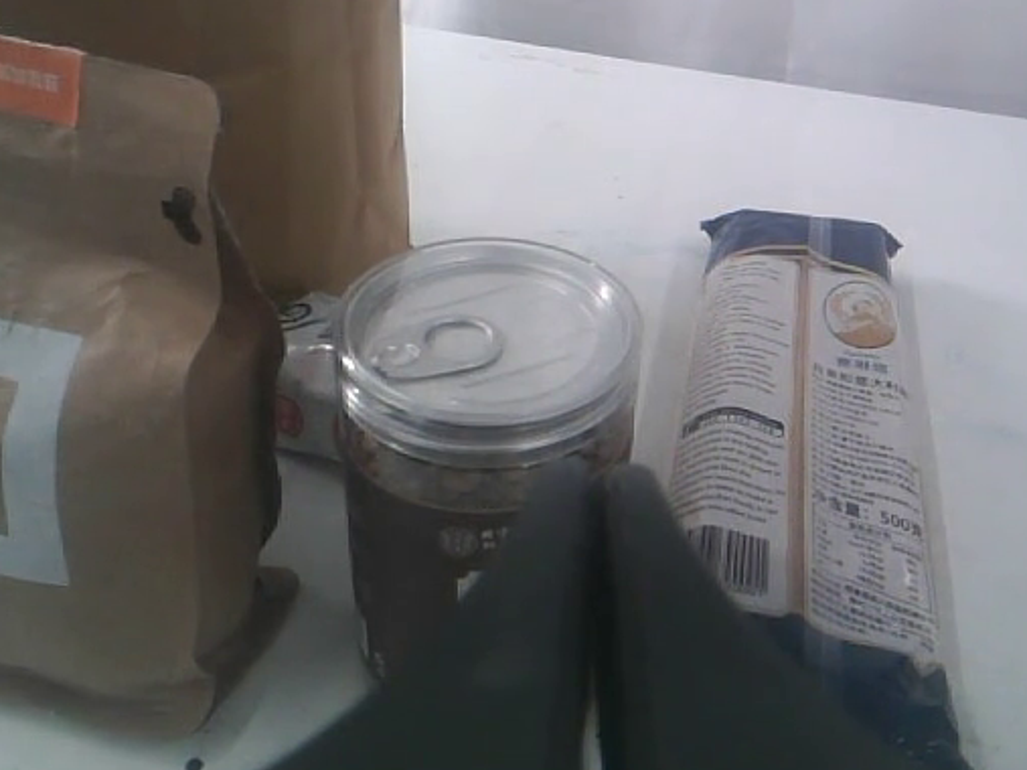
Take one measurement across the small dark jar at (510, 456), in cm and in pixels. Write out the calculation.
Actual size: about 7.4 cm
Opposite edges: (343, 460), (629, 454)
Size in the image = sqrt((629 - 343)^2 + (460 - 454)^2) = 286 px
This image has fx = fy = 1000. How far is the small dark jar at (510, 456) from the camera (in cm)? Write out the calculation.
Depth = focal length * actual size / size in the image = 1000 * 7.4 / 286 = 25.9 cm
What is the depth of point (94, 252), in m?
0.244
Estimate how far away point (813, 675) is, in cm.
28.1
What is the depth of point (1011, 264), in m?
0.539
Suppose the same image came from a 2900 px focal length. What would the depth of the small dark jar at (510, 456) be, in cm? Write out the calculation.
Depth = focal length * actual size / size in the image = 2900 * 7.4 / 286 = 75.0 cm
